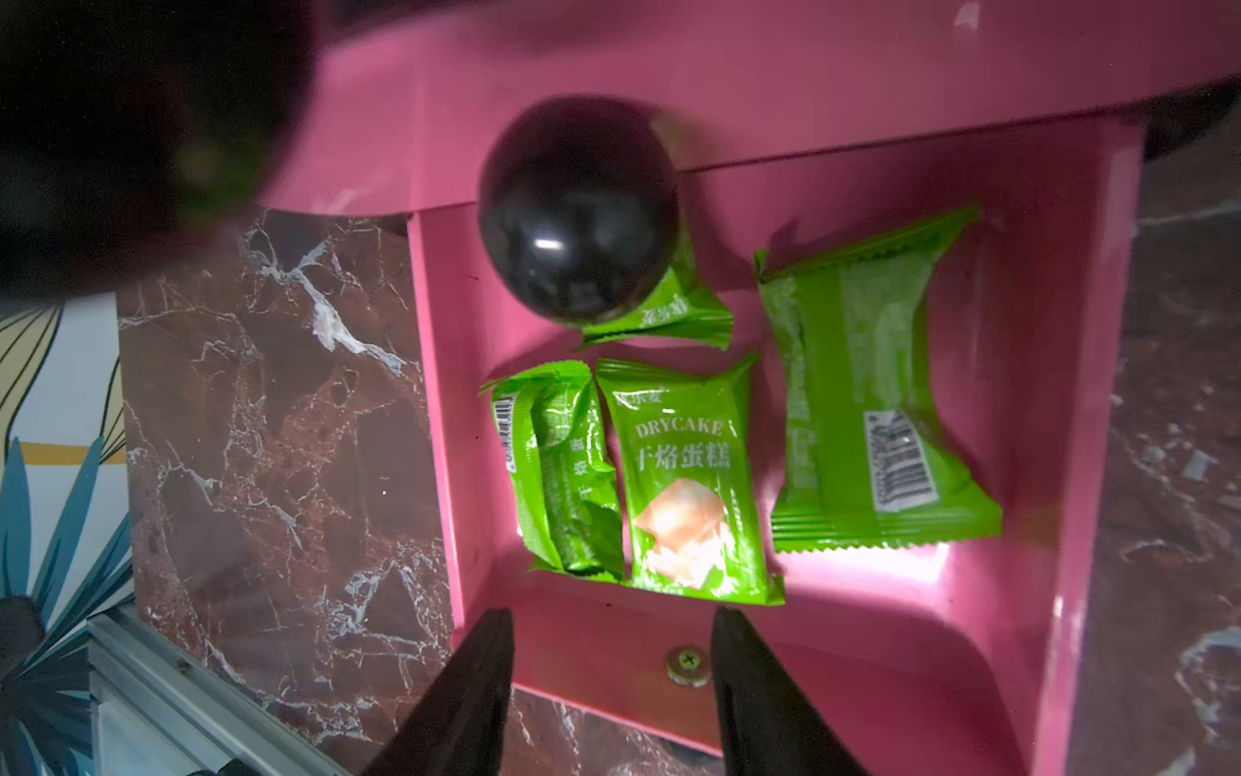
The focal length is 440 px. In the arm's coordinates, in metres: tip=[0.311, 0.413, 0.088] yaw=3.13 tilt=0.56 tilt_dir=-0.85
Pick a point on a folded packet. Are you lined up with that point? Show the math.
Folded packet: pixel (558, 469)
Going straight down, the gripper lands at: (670, 543)
Gap right in the image ~ -0.041 m
Gap up in the image ~ 0.019 m
Image right, in the arm's axes = (cos(yaw), sin(yaw)) = (cos(3.13), sin(3.13)) = (-1.000, 0.012)
Image up, in the arm's axes = (-sin(yaw), cos(yaw)) = (-0.012, -1.000)
Move = gap right * image right + gap up * image up = -0.041 * (-1.000, 0.012) + 0.019 * (-0.012, -1.000) = (0.041, -0.019) m
Target = tip + move = (0.311, 0.413) + (0.041, -0.019) = (0.352, 0.394) m
Length of the move = sqrt(0.041**2 + (-0.019)**2) = 0.045 m
Lined up (within 0.02 m)? 0.045 >= 0.02, so no
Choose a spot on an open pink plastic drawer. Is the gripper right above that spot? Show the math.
Open pink plastic drawer: pixel (941, 639)
Going straight down, the gripper lands at: (670, 543)
Gap right in the image ~ 0.077 m
Gap up in the image ~ -0.022 m
Image right, in the arm's axes = (cos(yaw), sin(yaw)) = (cos(3.13), sin(3.13)) = (-1.000, 0.012)
Image up, in the arm's axes = (-sin(yaw), cos(yaw)) = (-0.012, -1.000)
Move = gap right * image right + gap up * image up = 0.077 * (-1.000, 0.012) + (-0.022) * (-0.012, -1.000) = (-0.077, 0.023) m
Target = tip + move = (0.311, 0.413) + (-0.077, 0.023) = (0.234, 0.436) m
Length of the move = sqrt((-0.077)**2 + 0.023**2) = 0.080 m
Lined up (within 0.02 m)? 0.080 >= 0.02, so no
